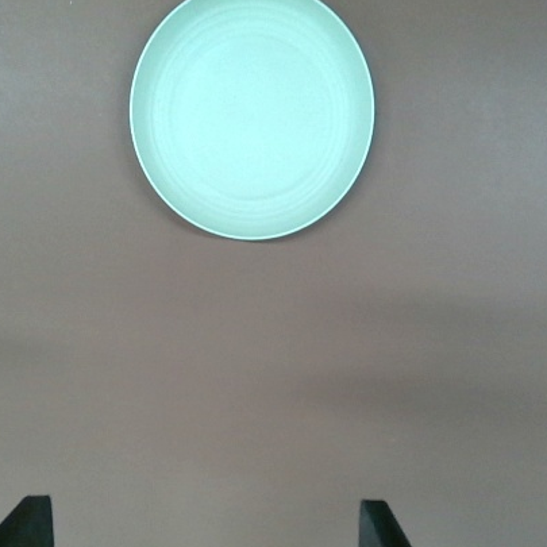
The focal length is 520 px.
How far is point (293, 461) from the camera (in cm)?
60.5
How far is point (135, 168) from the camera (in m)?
0.516
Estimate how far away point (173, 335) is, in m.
0.564
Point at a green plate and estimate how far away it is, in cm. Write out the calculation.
Location: (251, 89)
Edge pixels: (130, 117), (373, 117)
Span in the image = 373 - 130 = 243 px
Real span: about 22.6 cm
Distance = focal length * real span / span in the image = 520 * 22.6 / 243 = 48.4 cm
